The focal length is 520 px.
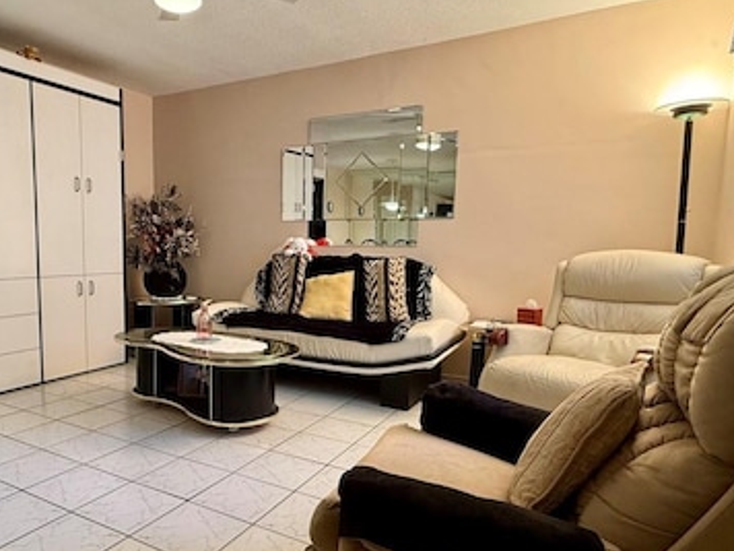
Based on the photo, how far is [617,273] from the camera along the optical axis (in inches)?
134

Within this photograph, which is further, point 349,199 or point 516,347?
point 349,199

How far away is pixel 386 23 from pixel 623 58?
150cm

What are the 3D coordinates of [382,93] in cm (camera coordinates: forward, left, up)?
(435, -6, 142)

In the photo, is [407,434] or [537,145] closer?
[407,434]

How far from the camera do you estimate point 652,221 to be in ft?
12.4

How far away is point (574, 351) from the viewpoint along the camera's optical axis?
3275 mm

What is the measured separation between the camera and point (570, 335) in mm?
3353

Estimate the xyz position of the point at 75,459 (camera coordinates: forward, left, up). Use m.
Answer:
(2.32, 1.46, -0.93)

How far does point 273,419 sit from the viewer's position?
3148 mm

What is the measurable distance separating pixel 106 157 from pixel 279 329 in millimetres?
2034

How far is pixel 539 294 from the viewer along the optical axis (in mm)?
4026

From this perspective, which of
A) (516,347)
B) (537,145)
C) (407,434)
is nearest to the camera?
(407,434)

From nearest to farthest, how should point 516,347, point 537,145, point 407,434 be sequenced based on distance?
point 407,434, point 516,347, point 537,145

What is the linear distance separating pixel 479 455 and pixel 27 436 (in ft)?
7.88

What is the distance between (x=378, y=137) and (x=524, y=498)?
3591 millimetres

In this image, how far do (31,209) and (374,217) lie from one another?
2.66 metres

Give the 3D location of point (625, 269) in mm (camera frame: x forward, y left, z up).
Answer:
(3384, -1425, 13)

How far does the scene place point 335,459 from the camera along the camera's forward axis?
2.62m

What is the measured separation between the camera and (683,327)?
129 cm

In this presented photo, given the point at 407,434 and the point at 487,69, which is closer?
the point at 407,434

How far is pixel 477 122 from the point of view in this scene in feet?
13.5

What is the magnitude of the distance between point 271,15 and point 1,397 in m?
3.16
